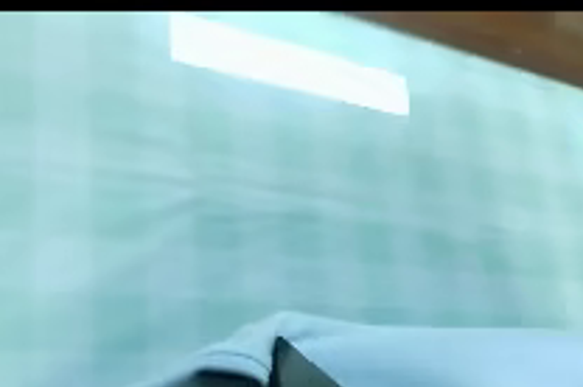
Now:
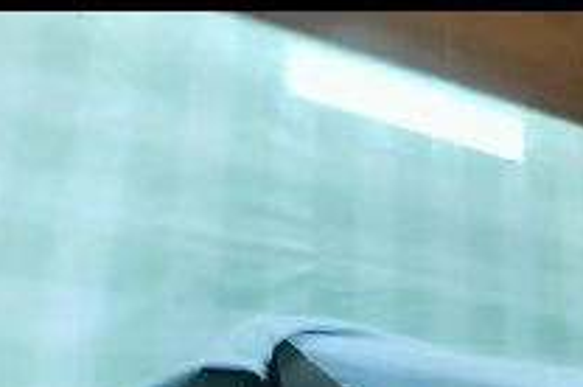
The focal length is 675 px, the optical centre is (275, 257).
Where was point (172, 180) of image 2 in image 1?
[33, 110]
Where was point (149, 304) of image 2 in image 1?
[19, 238]
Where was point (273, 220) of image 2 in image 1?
[147, 148]
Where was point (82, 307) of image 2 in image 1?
out of view
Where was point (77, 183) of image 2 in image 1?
out of view
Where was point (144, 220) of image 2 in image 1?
[5, 152]
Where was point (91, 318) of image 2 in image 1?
out of view
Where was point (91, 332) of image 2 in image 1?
out of view
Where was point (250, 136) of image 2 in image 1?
[115, 63]
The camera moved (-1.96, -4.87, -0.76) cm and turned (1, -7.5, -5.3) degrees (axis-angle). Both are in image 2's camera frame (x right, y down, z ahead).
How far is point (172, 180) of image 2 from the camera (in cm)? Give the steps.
In image 1: (33, 110)
Lens distortion: small
Without the rotation = (33, 110) rotated by (-1, 7.5, 5.3) degrees = (143, 110)
Shift in y = 110 - 180 = -70 px
Pixels from centre = 110 - 257 = -147 px
Depth = (focal length · move down - pixels from centre · move ahead) / shift = (675 · (-4.87) - (-147) · (-0.76)) / (-70) = (-3287.25 - 111.72) / (-70) = -3398.97 / (-70) = 48.6 cm
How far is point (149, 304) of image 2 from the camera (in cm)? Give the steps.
In image 1: (19, 238)
Lens distortion: small
Without the rotation = (19, 238) rotated by (-1, 7.5, 5.3) degrees = (118, 232)
Shift in y = 232 - 304 = -72 px
Pixels from centre = 232 - 257 = -25 px
Depth = (focal length · move down - pixels from centre · move ahead) / shift = (675 · (-4.87) - (-25) · (-0.76)) / (-72) = (-3287.25 - 19) / (-72) = -3306.25 / (-72) = 45.9 cm
